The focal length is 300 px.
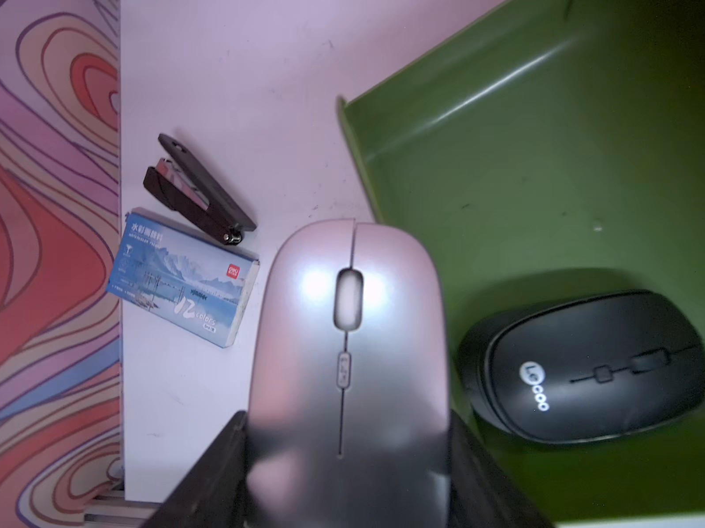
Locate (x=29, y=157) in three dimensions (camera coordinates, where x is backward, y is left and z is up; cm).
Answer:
(-32.6, 37.8, 11.7)

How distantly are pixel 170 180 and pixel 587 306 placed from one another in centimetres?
40.3

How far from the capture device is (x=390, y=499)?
7.3 cm

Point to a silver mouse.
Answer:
[346, 346]

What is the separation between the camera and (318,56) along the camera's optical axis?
0.35m

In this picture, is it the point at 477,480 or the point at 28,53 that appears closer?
the point at 477,480

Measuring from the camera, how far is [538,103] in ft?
0.54

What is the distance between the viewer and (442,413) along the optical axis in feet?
0.26

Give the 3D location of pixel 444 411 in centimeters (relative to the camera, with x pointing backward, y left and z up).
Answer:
(-7.9, -2.4, -3.6)

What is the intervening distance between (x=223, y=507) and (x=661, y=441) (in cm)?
18.2

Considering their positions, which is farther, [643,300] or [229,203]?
[229,203]

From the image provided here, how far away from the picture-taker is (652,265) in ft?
0.49

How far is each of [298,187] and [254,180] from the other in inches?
2.29

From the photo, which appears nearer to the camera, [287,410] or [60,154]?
[287,410]

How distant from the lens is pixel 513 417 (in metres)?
0.14

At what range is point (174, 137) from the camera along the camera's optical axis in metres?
0.38

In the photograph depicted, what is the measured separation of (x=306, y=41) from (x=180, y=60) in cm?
17.7

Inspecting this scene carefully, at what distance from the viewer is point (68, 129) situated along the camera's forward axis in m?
0.37
